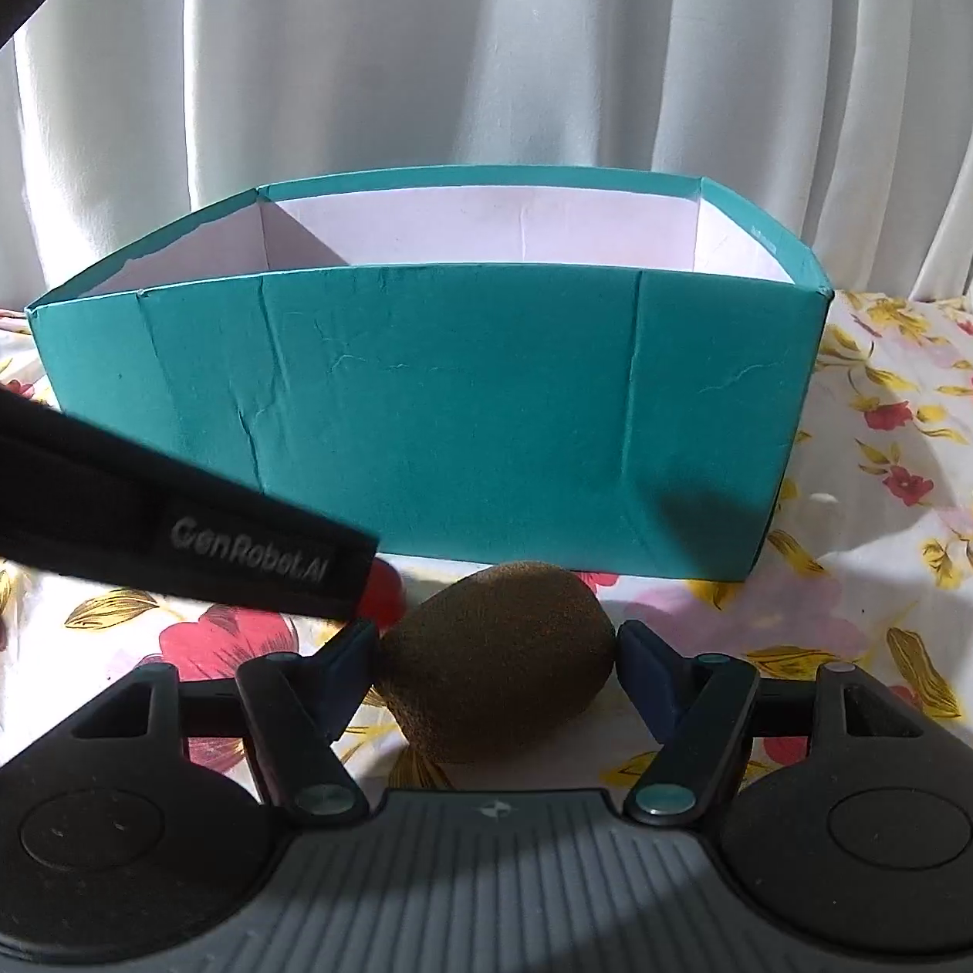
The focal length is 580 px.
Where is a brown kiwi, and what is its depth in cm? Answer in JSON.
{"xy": [501, 660], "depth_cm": 11.6}
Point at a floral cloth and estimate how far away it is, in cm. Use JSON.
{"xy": [951, 515], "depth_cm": 21.4}
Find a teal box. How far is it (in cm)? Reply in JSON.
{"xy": [424, 412], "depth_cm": 16.8}
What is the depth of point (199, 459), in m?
0.196
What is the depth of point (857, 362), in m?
0.327
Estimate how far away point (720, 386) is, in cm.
14.9
